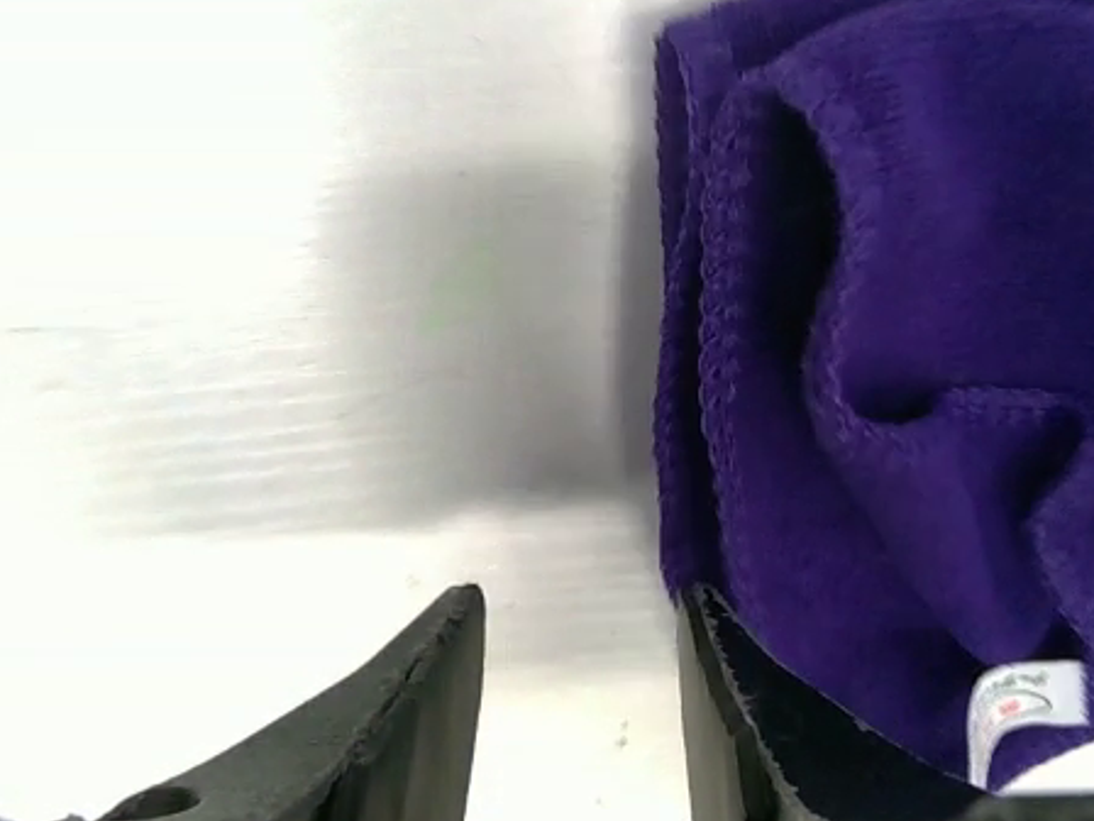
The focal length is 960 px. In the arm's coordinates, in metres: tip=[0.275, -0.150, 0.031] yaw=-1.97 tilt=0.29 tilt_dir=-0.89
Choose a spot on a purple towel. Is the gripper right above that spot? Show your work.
Purple towel: at (1029, 372)
Going straight down, the gripper lands at: (570, 509)
Error right in the image ≈ 0.071 m
Error up in the image ≈ 0.030 m
Image right, in the arm's axes = (cos(yaw), sin(yaw)) = (cos(-1.97), sin(-1.97)) = (-0.389, -0.921)
Image up, in the arm's axes = (-sin(yaw), cos(yaw)) = (0.921, -0.389)
Move = error right * image right + error up * image up = 0.071 * (-0.389, -0.921) + 0.030 * (0.921, -0.389) = (0.000, -0.077) m
Target = tip + move = (0.275, -0.150) + (0.000, -0.077) = (0.275, -0.227) m
Length of the move = sqrt(0.000^2 + (-0.077)^2) = 0.077 m
Lined up (within 0.02 m)? 0.077 >= 0.02, so no
